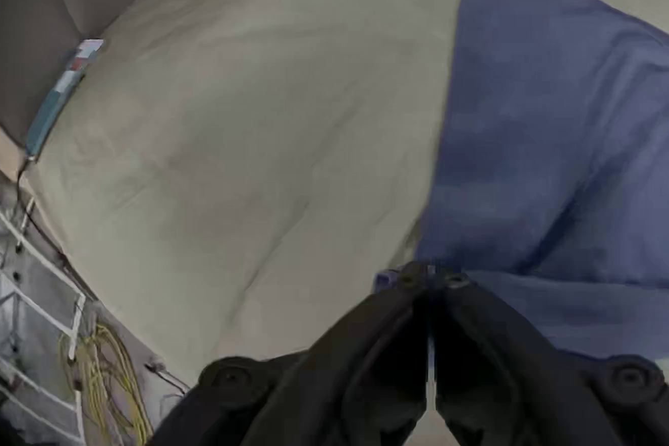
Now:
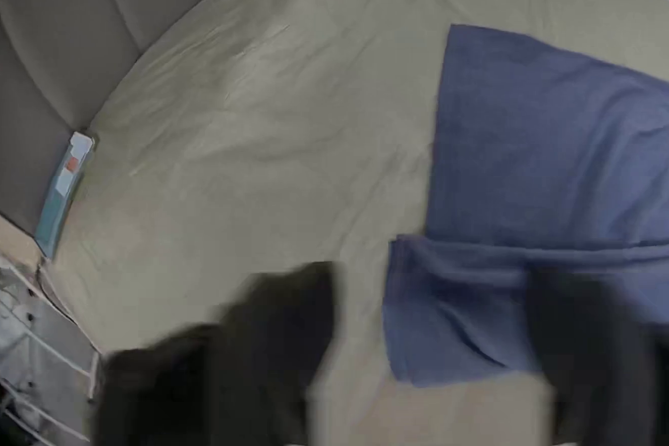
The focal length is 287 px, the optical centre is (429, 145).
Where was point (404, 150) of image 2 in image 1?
[426, 36]
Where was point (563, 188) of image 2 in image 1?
[581, 89]
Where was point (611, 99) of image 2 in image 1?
[621, 36]
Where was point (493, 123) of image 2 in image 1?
[512, 29]
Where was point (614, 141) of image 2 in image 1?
[626, 66]
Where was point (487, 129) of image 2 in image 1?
[506, 32]
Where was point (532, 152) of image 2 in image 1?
[549, 56]
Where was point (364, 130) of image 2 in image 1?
[387, 20]
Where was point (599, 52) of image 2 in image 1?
[608, 2]
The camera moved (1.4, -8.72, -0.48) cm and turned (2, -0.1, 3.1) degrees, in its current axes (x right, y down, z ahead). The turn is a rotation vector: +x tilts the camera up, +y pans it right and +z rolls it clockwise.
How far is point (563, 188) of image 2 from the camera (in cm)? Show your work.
Same point in image 1: (581, 89)
Lens distortion: too large to triangulate
Depth by eye ≈ 23.6 cm
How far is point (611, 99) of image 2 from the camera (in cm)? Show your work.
Same point in image 1: (621, 36)
Lens distortion: too large to triangulate
Depth by eye ≈ 31.4 cm
